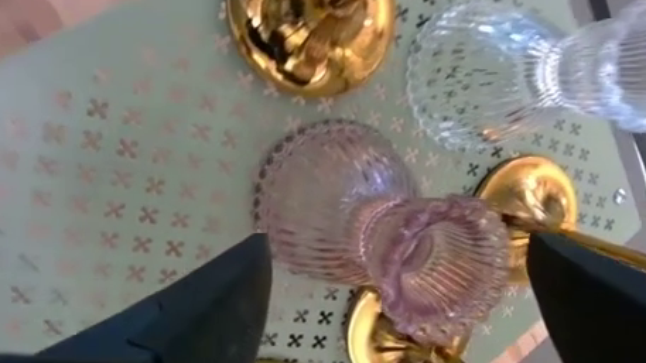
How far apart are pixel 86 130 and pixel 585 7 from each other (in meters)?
1.696

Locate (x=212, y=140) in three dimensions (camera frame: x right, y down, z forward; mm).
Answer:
(-41, -16, 179)

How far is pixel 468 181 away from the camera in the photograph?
0.719 ft

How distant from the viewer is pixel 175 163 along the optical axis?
0.177 m

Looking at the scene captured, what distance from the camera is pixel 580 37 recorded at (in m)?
0.142

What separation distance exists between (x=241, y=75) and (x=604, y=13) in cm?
171.7

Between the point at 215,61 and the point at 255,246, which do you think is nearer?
the point at 255,246

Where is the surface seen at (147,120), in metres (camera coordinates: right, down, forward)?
(-0.062, -0.022, 0.171)

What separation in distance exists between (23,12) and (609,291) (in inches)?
12.88

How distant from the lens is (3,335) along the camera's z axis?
0.169 metres

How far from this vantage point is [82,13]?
292mm

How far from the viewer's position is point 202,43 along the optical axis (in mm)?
172

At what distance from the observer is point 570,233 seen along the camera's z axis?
0.663 feet

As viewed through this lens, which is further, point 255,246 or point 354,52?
point 354,52

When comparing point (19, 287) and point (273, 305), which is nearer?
point (19, 287)

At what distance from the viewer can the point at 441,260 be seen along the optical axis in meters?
0.120

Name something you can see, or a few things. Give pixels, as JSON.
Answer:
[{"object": "pink glass holder", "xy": [385, 232]}]

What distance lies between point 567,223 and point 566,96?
85mm
